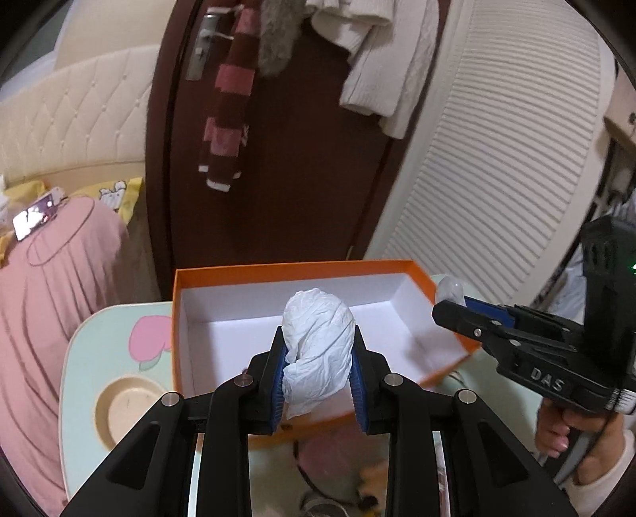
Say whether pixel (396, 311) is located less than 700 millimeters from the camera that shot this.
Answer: Yes.
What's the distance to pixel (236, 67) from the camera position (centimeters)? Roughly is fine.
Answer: 38
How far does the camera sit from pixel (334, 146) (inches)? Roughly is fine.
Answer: 27
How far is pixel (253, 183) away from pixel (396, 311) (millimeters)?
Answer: 573
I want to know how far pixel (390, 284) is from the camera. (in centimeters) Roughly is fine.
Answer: 27
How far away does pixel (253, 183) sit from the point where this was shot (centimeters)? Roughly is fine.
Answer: 68
